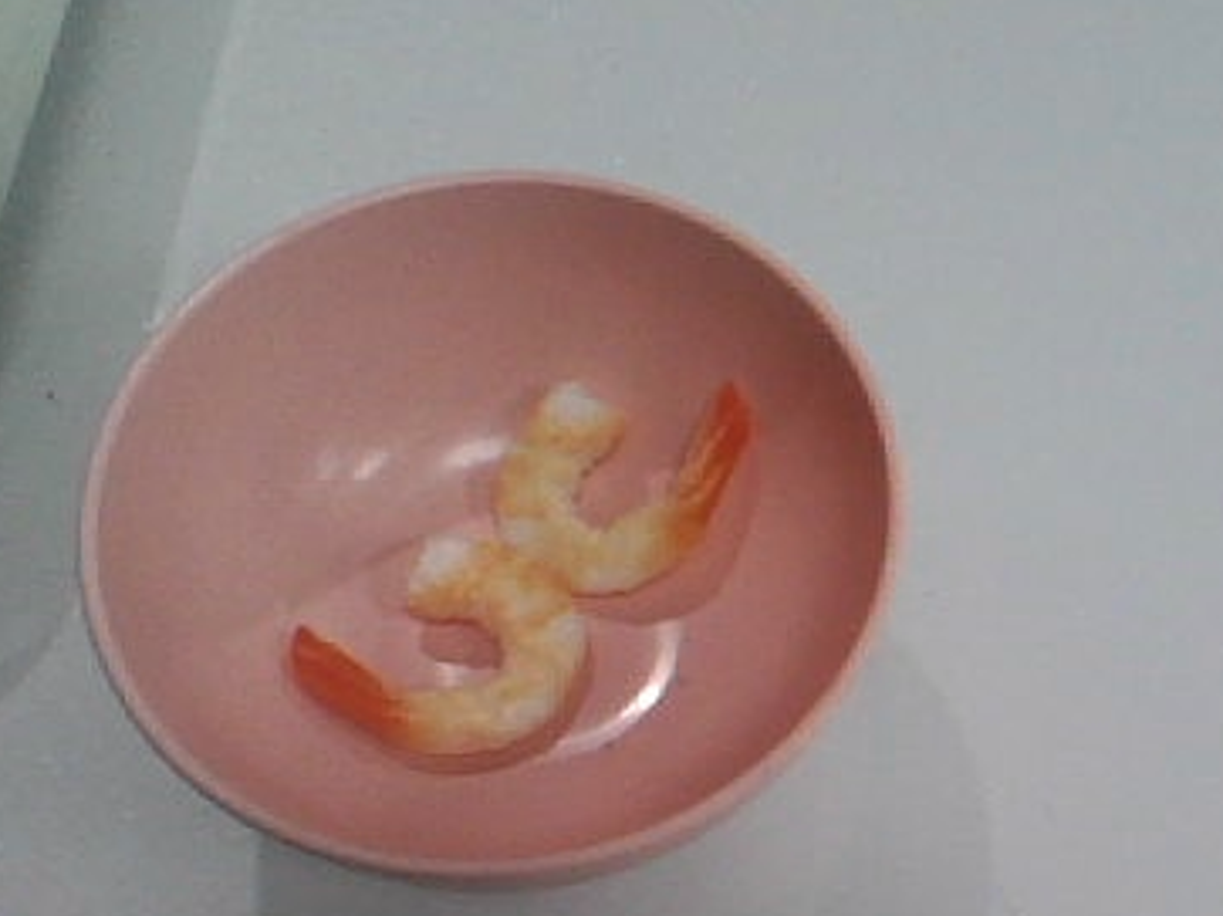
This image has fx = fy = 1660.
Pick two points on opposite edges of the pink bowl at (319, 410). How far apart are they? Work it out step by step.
Actual span ≈ 13.1 cm
Edge pixels: (82, 528), (893, 528)
Apparent span = 893 - 82 = 811 px
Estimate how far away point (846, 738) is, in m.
0.328
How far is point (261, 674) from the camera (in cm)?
29.9
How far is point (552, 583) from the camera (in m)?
0.322
